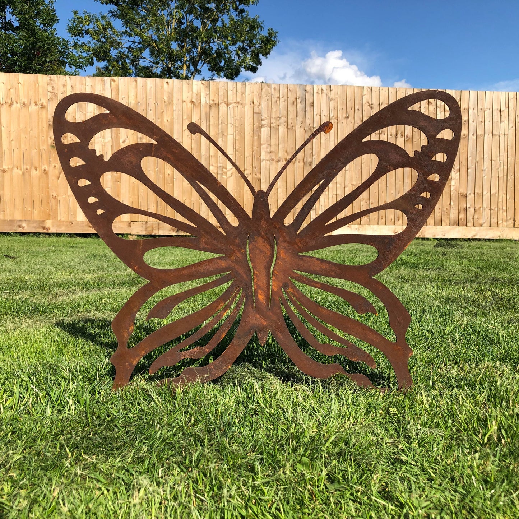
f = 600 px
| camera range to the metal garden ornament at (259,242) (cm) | 111 |
